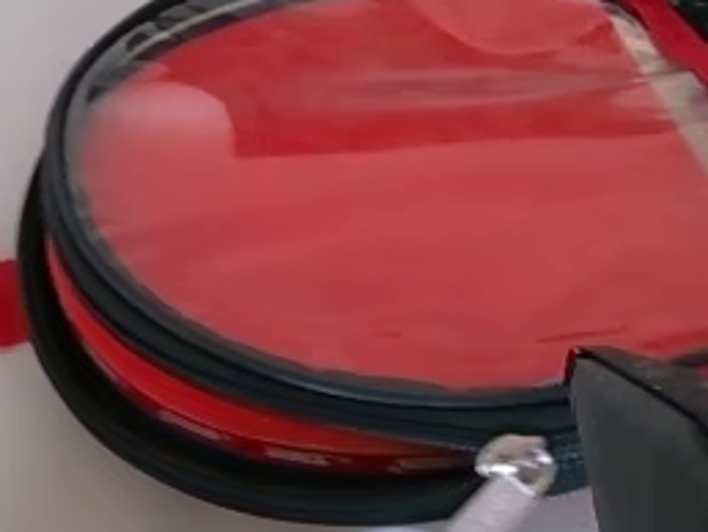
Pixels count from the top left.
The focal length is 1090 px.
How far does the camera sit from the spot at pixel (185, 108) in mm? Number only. 284
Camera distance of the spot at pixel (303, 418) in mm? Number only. 215
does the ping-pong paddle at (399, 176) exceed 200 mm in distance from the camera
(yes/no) yes
